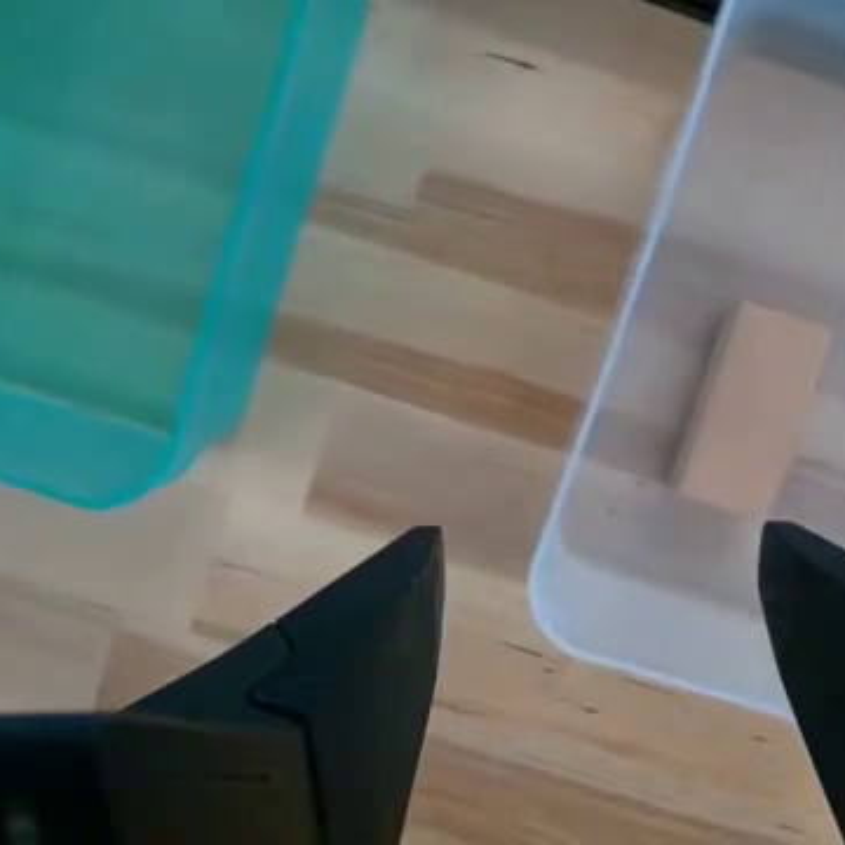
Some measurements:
### Lateral shift needed to align the end effector with the longer orange block in millimetres? A rough figure will do. Number only. Positive means left.
-55

### how much further does the gripper need to advance to be level with the longer orange block
I need it in millimetres. A rough figure will do. Number only.
124

